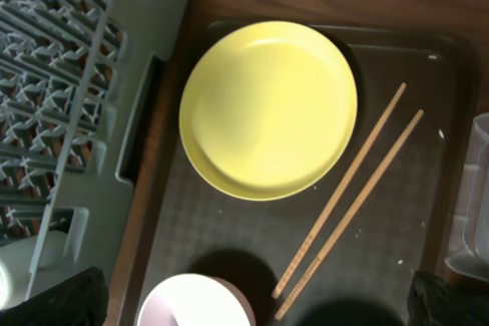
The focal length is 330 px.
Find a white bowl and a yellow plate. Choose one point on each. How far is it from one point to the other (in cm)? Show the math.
White bowl: at (194, 322), depth ≈ 34.4 cm
Yellow plate: at (269, 114), depth ≈ 34.5 cm
Gap across the image ≈ 23.4 cm
Depth gap = 34.5 - 34.4 = 0.1 cm
Total distance = sqrt(gap across the image^2 + depth gap^2) = sqrt(23.4^2 + 0.1^2) = 23.4 cm
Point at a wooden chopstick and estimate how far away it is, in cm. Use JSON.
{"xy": [371, 184], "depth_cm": 30.5}
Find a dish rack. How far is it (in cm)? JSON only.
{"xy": [26, 90], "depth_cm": 43.3}
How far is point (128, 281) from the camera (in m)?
0.372
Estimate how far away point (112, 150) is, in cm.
34.7
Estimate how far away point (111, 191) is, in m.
0.358
